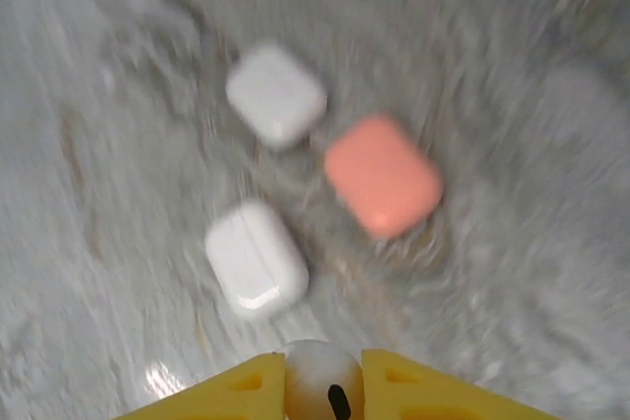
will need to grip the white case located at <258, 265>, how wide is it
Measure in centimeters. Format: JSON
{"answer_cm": 4.3}
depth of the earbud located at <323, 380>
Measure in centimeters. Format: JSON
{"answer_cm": 8.3}
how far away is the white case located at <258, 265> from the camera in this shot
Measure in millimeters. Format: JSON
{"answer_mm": 258}
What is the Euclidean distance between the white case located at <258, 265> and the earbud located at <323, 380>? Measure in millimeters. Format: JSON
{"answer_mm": 177}
